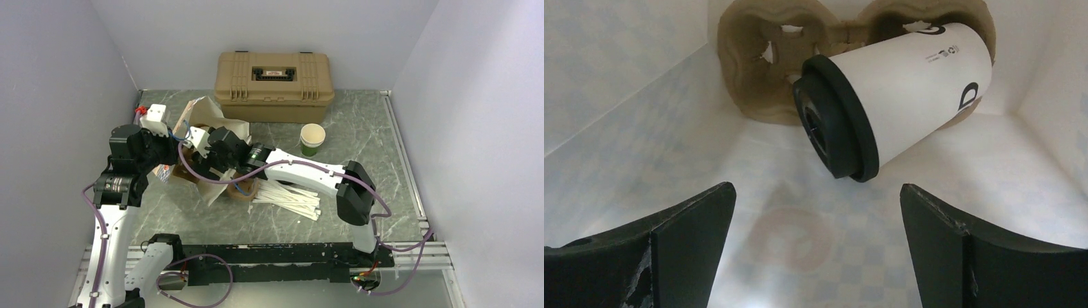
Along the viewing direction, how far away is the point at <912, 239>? The camera is separated from the point at <912, 239> by 128 millimeters.
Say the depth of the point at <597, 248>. Along the camera's viewing axis, the point at <597, 248> is 71 millimeters out.
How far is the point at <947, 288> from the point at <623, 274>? Straight-line distance, the point at <947, 288> to the point at <623, 274>: 90 millimeters.
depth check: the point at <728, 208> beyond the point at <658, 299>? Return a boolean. true
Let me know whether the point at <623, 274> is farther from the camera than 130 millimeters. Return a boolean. false
